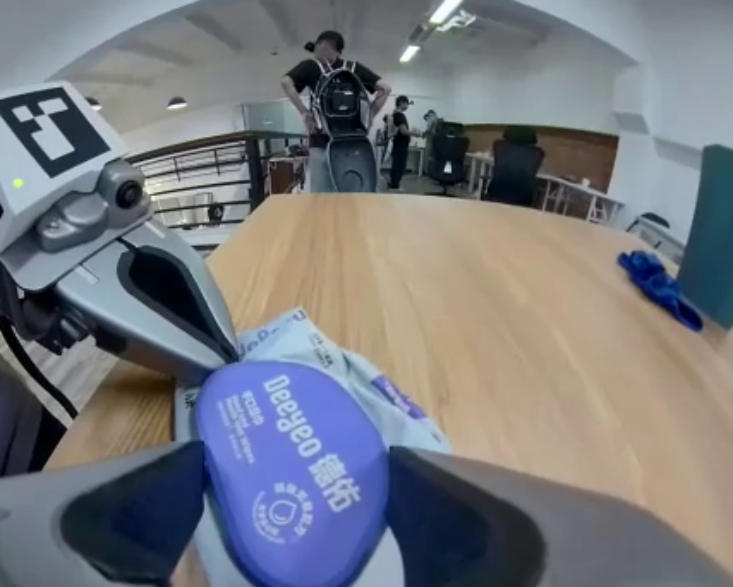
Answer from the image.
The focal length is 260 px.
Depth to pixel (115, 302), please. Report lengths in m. 0.09m
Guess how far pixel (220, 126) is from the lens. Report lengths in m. 4.36m
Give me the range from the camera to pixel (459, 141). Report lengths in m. 3.35m
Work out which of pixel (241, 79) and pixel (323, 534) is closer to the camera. pixel (323, 534)
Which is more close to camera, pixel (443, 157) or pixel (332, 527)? pixel (332, 527)
